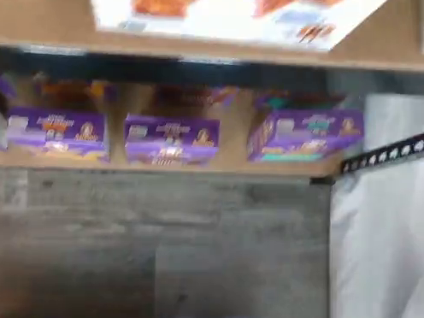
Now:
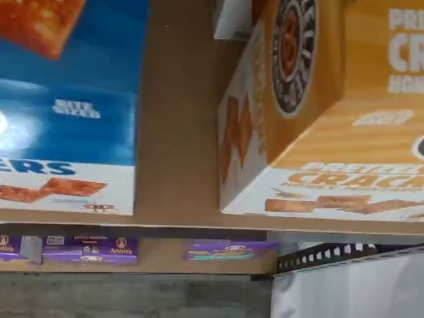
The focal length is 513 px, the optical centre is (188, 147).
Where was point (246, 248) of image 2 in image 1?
[323, 145]
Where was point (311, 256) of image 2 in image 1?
[391, 152]
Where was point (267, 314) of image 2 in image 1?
[327, 216]
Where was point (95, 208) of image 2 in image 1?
[309, 33]
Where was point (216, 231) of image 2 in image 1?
[399, 78]
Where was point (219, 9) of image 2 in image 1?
out of view
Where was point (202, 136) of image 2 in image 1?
out of view
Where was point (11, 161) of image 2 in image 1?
out of view
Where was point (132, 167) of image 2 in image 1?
out of view
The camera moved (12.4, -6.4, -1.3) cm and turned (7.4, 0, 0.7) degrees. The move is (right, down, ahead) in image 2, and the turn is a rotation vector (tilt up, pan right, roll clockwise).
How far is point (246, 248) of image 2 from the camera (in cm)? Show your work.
Same point in image 1: (323, 145)
Lens distortion: small
Without the rotation = (323, 145) rotated by (-7.4, 0, -0.7) degrees = (324, 210)
Shift in x = 324 - 246 = 78 px
Pixels from centre = 324 - 188 = 136 px
Depth = (focal length * move right - pixels from centre * move ahead) / shift = (513 * 12.4 - 136 * (-1.3)) / 78 = (6361.2 - (-176.8)) / 78 = 6538 / 78 = 83.8 cm
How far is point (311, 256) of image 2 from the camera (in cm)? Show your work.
Same point in image 1: (391, 152)
Lens distortion: small
Without the rotation = (391, 152) rotated by (-7.4, 0, -0.7) degrees = (393, 216)
Shift in x = 393 - 311 = 82 px
Pixels from centre = 393 - 188 = 205 px
Depth = (focal length * move right - pixels from centre * move ahead) / shift = (513 * 12.4 - 205 * (-1.3)) / 82 = (6361.2 - (-266.5)) / 82 = 6627.7 / 82 = 80.8 cm
